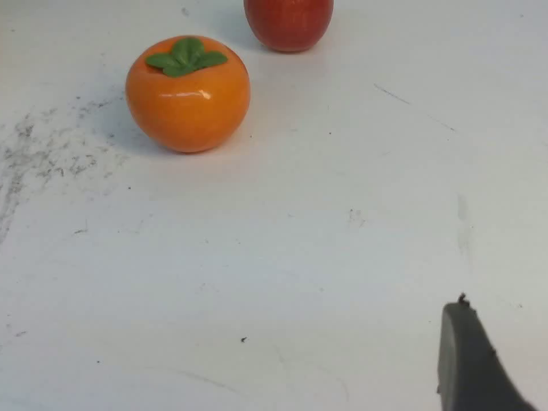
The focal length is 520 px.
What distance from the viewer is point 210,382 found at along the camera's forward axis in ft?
0.783

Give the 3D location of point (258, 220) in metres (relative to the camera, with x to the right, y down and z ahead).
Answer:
(-0.010, 0.009, 0.317)

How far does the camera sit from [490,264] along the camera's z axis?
0.281 m

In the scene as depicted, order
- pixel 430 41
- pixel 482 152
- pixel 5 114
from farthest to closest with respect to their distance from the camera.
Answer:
1. pixel 430 41
2. pixel 5 114
3. pixel 482 152

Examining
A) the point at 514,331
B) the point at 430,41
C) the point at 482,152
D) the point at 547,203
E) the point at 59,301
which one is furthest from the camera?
the point at 430,41

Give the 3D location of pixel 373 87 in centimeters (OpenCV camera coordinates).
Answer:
(8.3, -10.0, 43.3)

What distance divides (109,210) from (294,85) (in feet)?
0.629

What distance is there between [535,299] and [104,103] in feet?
1.129

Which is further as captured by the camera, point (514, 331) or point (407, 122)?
point (407, 122)

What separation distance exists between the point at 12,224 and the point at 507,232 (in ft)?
0.973

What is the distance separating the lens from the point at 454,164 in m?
0.350

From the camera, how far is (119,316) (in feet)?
0.884

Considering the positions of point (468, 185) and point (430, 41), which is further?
point (430, 41)

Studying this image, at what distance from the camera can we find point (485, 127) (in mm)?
381

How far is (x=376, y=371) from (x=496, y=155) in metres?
0.197

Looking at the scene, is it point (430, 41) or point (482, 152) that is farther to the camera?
point (430, 41)

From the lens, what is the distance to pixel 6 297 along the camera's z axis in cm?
28.3

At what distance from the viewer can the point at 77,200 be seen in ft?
1.112

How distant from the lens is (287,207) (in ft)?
1.066

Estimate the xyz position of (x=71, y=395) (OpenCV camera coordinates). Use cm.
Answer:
(-9.0, 8.5, 23.8)

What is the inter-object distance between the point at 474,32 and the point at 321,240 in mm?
327

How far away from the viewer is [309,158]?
0.363 metres

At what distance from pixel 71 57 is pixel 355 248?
0.339m
